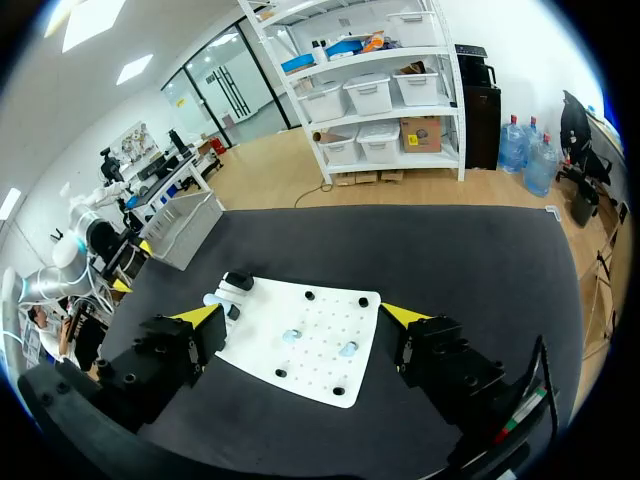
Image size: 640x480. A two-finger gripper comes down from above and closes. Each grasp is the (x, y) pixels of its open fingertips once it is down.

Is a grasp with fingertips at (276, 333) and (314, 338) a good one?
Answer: Yes

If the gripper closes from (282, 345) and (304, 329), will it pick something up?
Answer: Yes

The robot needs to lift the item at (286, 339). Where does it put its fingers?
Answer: [[288, 328], [299, 347]]

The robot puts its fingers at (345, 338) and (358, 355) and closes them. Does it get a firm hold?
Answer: Yes

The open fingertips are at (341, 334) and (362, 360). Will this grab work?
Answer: Yes

